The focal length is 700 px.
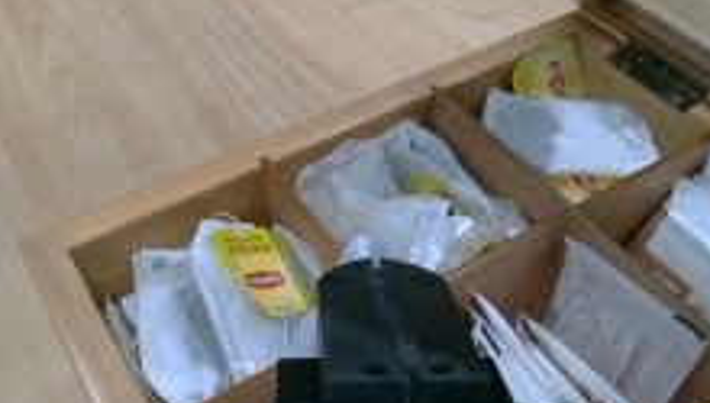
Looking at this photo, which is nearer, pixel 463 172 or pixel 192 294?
pixel 192 294

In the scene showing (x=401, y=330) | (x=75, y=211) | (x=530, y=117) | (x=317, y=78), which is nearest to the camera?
(x=401, y=330)

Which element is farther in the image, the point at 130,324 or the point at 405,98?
the point at 405,98

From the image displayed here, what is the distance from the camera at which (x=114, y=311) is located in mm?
213

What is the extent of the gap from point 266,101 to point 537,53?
0.477 feet

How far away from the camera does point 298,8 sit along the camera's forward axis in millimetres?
424

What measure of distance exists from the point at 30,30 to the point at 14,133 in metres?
0.089

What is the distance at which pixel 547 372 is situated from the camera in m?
0.189

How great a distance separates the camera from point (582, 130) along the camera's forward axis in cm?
26.3

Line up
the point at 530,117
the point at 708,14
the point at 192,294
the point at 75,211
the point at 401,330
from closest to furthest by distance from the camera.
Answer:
the point at 401,330 < the point at 192,294 < the point at 708,14 < the point at 530,117 < the point at 75,211

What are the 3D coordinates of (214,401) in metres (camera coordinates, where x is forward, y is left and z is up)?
(0.171, 0.035, -0.050)

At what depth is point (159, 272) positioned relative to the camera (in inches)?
8.30

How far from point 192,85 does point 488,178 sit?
19.3 centimetres

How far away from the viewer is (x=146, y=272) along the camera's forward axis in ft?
0.689

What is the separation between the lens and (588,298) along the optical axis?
0.708 ft

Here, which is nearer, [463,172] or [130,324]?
[130,324]

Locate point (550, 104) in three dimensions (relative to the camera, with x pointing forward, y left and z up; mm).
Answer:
(271, -73, 36)

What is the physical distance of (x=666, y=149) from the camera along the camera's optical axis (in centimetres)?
25.8

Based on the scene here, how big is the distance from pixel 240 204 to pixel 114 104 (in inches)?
6.54

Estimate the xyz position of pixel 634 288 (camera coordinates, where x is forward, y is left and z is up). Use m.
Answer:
(0.202, -0.079, -0.025)

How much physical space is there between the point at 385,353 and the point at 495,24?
0.358 meters

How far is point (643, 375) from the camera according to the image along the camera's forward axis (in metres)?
0.208

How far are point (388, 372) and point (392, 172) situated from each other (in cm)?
16.6
